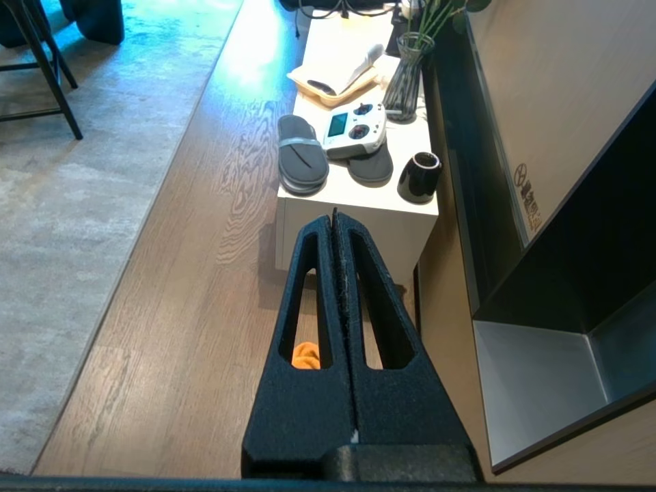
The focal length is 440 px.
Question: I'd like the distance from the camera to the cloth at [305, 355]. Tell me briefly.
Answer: Maybe 1.184 m.

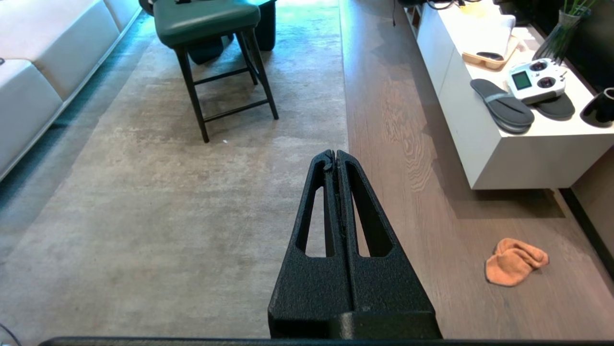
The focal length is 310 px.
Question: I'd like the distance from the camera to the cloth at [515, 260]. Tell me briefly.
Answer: Maybe 1.115 m.

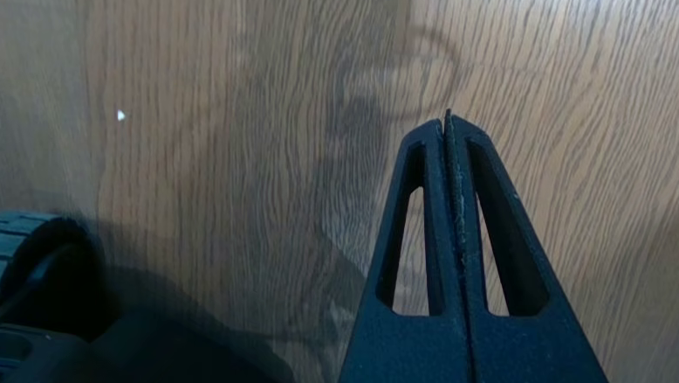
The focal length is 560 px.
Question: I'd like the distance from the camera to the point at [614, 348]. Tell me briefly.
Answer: Maybe 0.519 m.

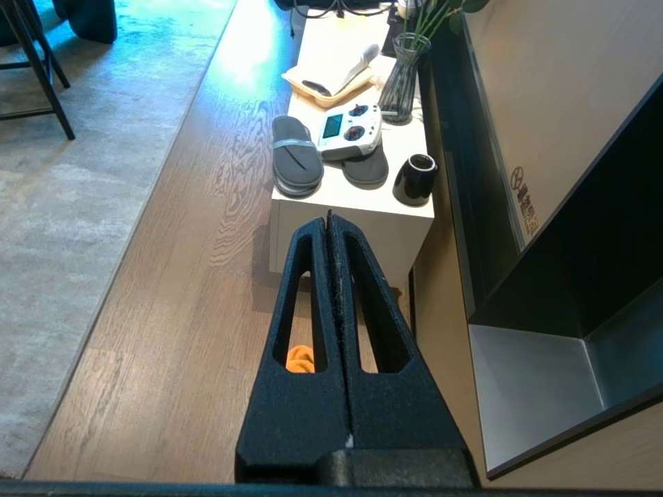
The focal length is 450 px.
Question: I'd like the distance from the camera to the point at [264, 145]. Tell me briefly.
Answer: Maybe 1.773 m.

